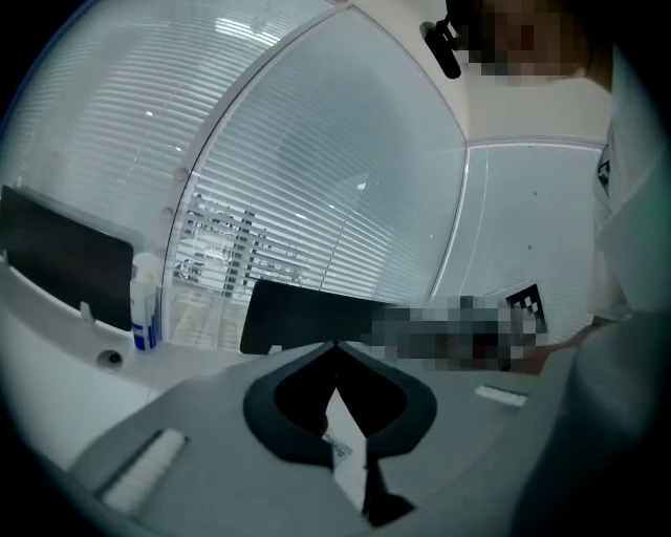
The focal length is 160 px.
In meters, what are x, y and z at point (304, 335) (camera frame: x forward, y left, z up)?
(0.466, 0.098, -0.216)

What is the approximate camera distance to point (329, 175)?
41.7 centimetres

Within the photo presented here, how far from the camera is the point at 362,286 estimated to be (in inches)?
22.99

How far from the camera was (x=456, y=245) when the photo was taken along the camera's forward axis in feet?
2.866

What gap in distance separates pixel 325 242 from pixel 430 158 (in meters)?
0.697

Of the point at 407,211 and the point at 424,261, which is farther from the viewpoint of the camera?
the point at 424,261

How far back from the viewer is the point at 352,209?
482 millimetres

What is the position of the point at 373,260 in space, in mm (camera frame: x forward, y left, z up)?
(581, -141, 20)

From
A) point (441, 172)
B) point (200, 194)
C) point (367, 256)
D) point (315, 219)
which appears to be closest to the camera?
point (200, 194)

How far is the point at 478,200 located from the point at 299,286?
3.949 feet

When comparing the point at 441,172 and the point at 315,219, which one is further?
the point at 441,172

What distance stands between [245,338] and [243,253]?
0.763ft

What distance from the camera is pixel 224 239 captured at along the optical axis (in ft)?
1.073

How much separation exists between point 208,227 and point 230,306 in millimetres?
208

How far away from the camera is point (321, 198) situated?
42.4 cm

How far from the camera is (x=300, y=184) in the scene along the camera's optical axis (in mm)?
384

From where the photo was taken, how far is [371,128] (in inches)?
17.20

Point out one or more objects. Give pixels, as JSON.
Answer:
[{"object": "white pack", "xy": [344, 457]}]
